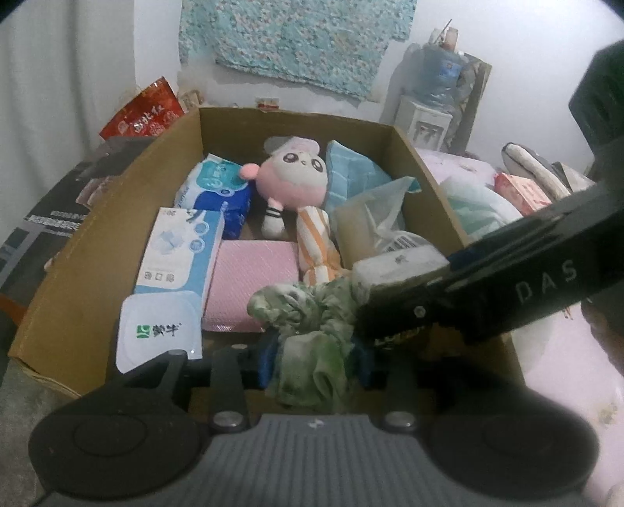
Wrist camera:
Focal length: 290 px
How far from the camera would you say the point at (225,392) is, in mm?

Somewhere near 71 mm.

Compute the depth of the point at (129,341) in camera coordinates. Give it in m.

It's 0.158 m away.

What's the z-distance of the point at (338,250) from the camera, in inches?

It's roughly 11.4 in from the lens.

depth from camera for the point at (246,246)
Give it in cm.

That's 27.7 cm.

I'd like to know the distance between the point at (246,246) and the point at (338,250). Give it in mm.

~90 mm

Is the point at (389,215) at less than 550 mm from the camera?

Yes.

